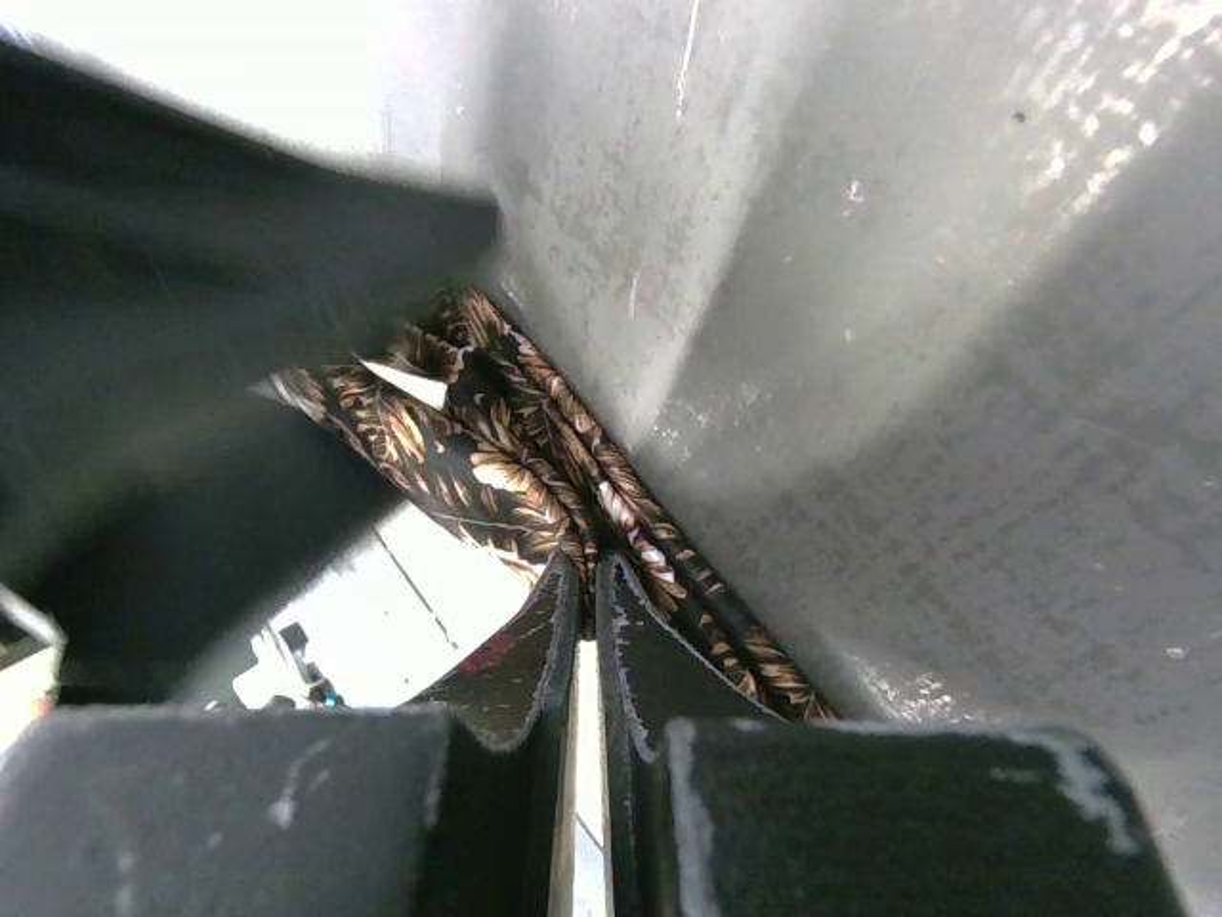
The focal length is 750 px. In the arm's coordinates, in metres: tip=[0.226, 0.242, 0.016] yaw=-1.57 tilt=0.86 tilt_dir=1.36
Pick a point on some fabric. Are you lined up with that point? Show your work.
Fabric: at (510, 467)
Where the gripper would land if lowered vertically: (615, 551)
Offset right in the image: about -0.012 m
Offset up in the image: about 0.023 m
Image right, in the arm's axes = (cos(yaw), sin(yaw)) = (cos(-1.57), sin(-1.57)) = (0.001, -1.000)
Image up, in the arm's axes = (-sin(yaw), cos(yaw)) = (1.000, 0.001)
Move = offset right * image right + offset up * image up = -0.012 * (0.001, -1.000) + 0.023 * (1.000, 0.001) = (0.023, 0.012) m
New position = tip + move = (0.226, 0.242) + (0.023, 0.012) = (0.249, 0.254) m
Length of the move = sqrt(0.023^2 + 0.012^2) = 0.026 m
Lined up (within 0.02 m)? 0.026 >= 0.02, so no
